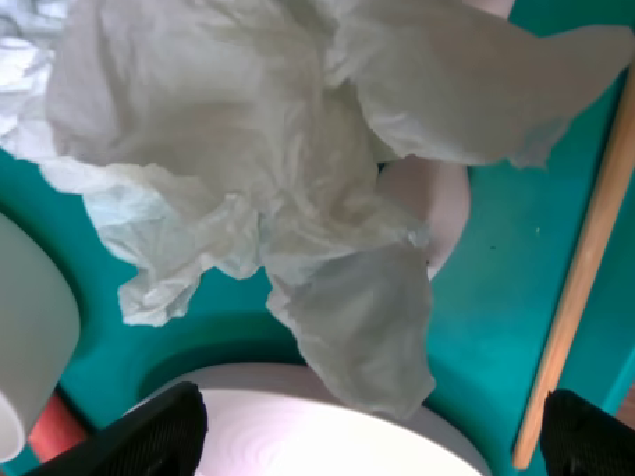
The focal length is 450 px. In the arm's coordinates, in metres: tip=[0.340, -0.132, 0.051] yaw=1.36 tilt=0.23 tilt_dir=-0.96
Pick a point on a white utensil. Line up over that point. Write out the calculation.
White utensil: pixel (442, 217)
Going straight down, the gripper lands at: (377, 370)
Offset right in the image ≈ 0.012 m
Offset up in the image ≈ 0.022 m
Image right, in the arm's axes = (cos(yaw), sin(yaw)) = (cos(1.36), sin(1.36)) = (0.209, 0.978)
Image up, in the arm's axes = (-sin(yaw), cos(yaw)) = (-0.978, 0.209)
Move = offset right × image right + offset up × image up = 0.012 × (0.209, 0.978) + 0.022 × (-0.978, 0.209) = (-0.019, 0.016) m
Goal = tip + move = (0.340, -0.132) + (-0.019, 0.016) = (0.321, -0.116) m
Length of the move = √((-0.019)² + 0.016²) = 0.025 m
Lined up to begin with (within 0.02 m)? 0.025 ≥ 0.02, so no
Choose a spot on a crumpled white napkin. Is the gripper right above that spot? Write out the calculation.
Crumpled white napkin: pixel (276, 177)
Going straight down, the gripper lands at: (377, 370)
Offset right in the image ≈ -0.022 m
Offset up in the image ≈ 0.041 m
Image right, in the arm's axes = (cos(yaw), sin(yaw)) = (cos(1.36), sin(1.36)) = (0.209, 0.978)
Image up, in the arm's axes = (-sin(yaw), cos(yaw)) = (-0.978, 0.209)
Move = offset right × image right + offset up × image up = -0.022 × (0.209, 0.978) + 0.041 × (-0.978, 0.209) = (-0.045, -0.013) m
Goal = tip + move = (0.340, -0.132) + (-0.045, -0.013) = (0.295, -0.145) m
Length of the move = √((-0.045)² + (-0.013)²) = 0.047 m
Lined up (within 0.02 m)? 0.047 ≥ 0.02, so no
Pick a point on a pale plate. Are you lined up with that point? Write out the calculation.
Pale plate: pixel (332, 441)
Going straight down, the gripper lands at: (377, 370)
Offset right in the image ≈ -0.026 m
Offset up in the image ≈ -0.111 m
Image right, in the arm's axes = (cos(yaw), sin(yaw)) = (cos(1.36), sin(1.36)) = (0.209, 0.978)
Image up, in the arm's axes = (-sin(yaw), cos(yaw)) = (-0.978, 0.209)
Move = offset right × image right + offset up × image up = -0.026 × (0.209, 0.978) + (-0.111) × (-0.978, 0.209) = (0.103, -0.049) m
Goal = tip + move = (0.340, -0.132) + (0.103, -0.049) = (0.443, -0.181) m
Length of the move = √(0.103² + (-0.049)²) = 0.114 m
Lined up (within 0.02 m)? 0.114 ≥ 0.02, so no
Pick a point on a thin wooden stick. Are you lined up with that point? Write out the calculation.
Thin wooden stick: pixel (602, 234)
Going straight down, the gripper lands at: (377, 370)
Offset right in the image ≈ 0.054 m
Offset up in the image ≈ 0.017 m
Image right, in the arm's axes = (cos(yaw), sin(yaw)) = (cos(1.36), sin(1.36)) = (0.209, 0.978)
Image up, in the arm's axes = (-sin(yaw), cos(yaw)) = (-0.978, 0.209)
Move = offset right × image right + offset up × image up = 0.054 × (0.209, 0.978) + 0.017 × (-0.978, 0.209) = (-0.005, 0.056) m
Goal = tip + move = (0.340, -0.132) + (-0.005, 0.056) = (0.335, -0.076) m
Length of the move = √((-0.005)² + 0.056²) = 0.056 m
Lined up (within 0.02 m)? 0.056 ≥ 0.02, so no
